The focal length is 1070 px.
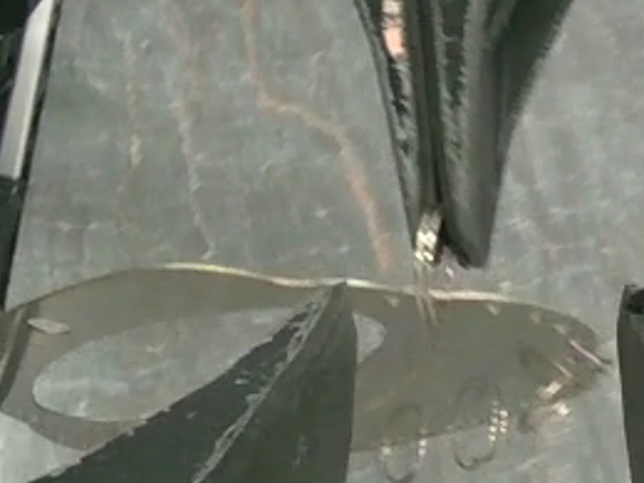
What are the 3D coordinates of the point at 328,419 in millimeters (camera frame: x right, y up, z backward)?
(1, -21, -127)

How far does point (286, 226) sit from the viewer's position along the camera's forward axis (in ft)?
1.696

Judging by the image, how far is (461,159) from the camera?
0.189m

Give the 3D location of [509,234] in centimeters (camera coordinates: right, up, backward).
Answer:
(9.9, 0.4, -55.6)

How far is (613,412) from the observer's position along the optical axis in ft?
1.716

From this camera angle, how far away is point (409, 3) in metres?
0.183

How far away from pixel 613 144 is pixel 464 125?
44.8cm

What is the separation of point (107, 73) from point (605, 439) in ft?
0.976

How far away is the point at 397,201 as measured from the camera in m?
0.543

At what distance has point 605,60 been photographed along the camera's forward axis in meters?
0.640

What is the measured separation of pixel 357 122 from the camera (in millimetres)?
559

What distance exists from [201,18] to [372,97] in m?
0.096

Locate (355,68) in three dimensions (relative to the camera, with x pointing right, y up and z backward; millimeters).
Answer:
(20, 93, -575)

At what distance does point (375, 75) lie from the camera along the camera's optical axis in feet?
1.890

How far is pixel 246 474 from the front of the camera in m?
0.088
